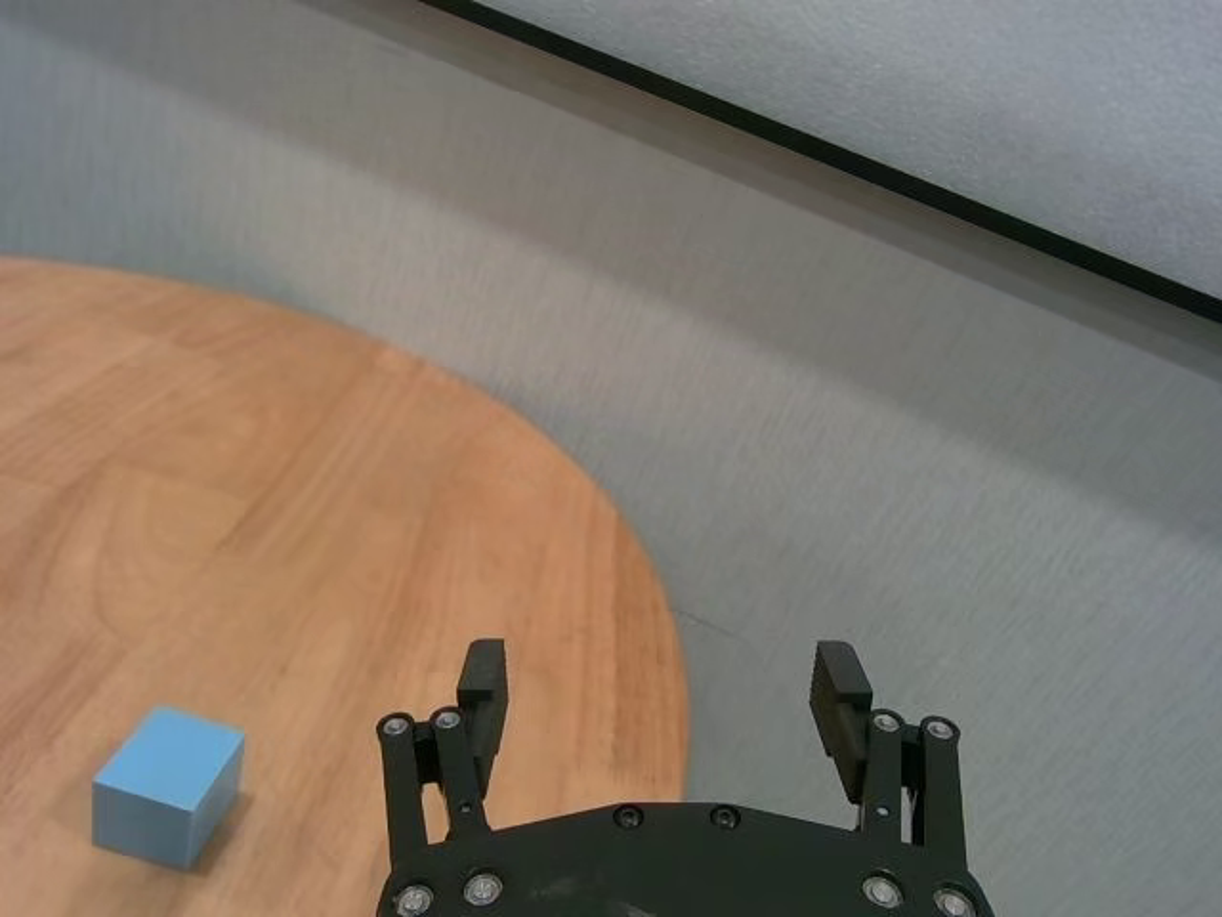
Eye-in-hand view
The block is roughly 4 centimetres across.
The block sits 21 centimetres from the camera.
